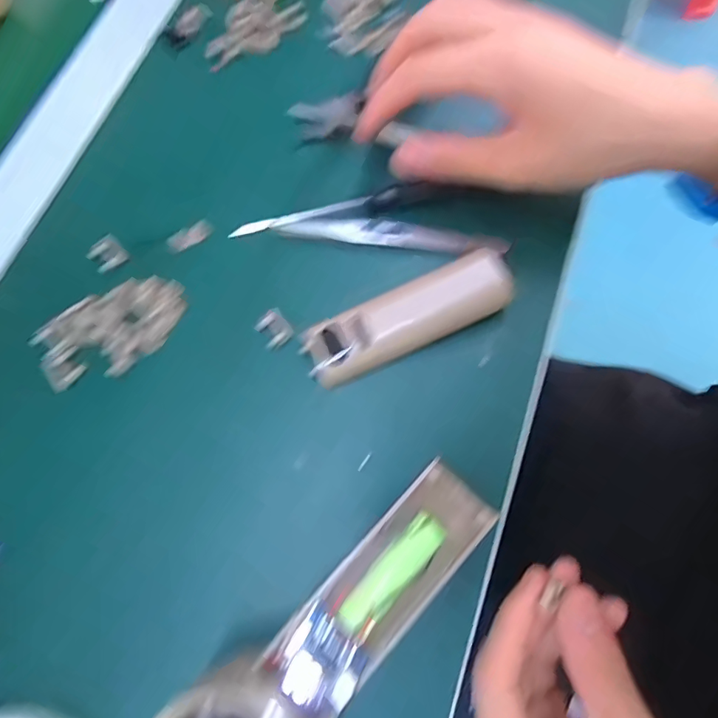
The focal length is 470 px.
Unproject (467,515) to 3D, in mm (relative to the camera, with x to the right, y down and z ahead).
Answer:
(45, 65, 197)

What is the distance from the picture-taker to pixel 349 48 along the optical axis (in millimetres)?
311

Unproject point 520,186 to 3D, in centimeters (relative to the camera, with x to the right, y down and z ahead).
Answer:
(8.0, -8.6, 23.4)

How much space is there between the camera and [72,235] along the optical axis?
0.33 metres

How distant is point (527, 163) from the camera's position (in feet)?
0.74

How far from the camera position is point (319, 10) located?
0.32 metres

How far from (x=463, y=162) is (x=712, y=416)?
0.28 metres

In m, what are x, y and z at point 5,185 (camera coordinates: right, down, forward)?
(-0.228, -0.112, 0.304)

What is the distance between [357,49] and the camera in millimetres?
309

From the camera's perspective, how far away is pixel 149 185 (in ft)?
1.12

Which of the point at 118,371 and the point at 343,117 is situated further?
the point at 343,117

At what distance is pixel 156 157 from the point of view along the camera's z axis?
338mm

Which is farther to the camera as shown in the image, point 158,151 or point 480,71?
point 158,151

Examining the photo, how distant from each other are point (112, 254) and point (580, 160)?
250 mm

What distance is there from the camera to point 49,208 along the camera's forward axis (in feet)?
1.05

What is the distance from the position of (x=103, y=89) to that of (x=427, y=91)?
236 mm

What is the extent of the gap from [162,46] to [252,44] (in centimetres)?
6.2

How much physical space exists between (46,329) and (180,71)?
19.8 cm

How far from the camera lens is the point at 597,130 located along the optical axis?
212 mm

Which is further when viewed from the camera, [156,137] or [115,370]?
[156,137]

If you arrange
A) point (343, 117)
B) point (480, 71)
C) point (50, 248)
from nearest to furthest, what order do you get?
1. point (480, 71)
2. point (343, 117)
3. point (50, 248)

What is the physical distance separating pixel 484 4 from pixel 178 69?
0.21m

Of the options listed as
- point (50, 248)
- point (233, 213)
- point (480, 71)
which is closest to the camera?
point (480, 71)
